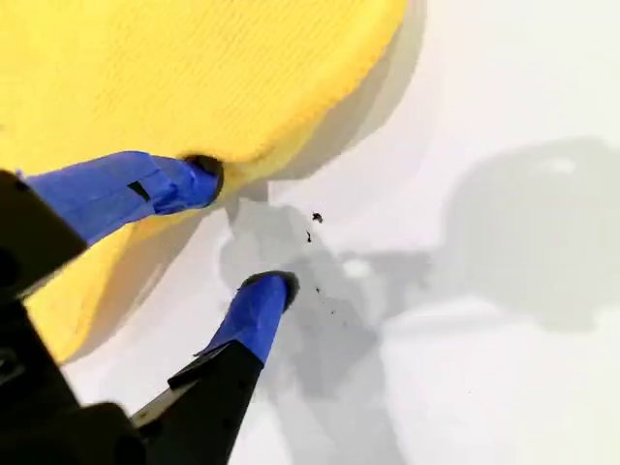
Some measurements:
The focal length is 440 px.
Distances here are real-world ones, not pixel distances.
Going straight from pixel (429,175) to pixel (560,78) covers 0.04 meters.
Pixel (429,175) appears at a camera distance of 0.13 meters.
In camera coordinates, pixel (452,301) has a depth of 0.13 meters.
distance from pixel (562,236) to pixel (452,301) is roughly 0.04 meters
The z-distance from the camera to pixel (464,387) is 0.13 meters.
A string stretched from pixel (464,387) to pixel (590,134) would measure 0.08 meters.
From the look of it, pixel (480,267) is 0.13 meters from the camera.
From the viewpoint of this photo, pixel (560,78) is 0.12 meters away.
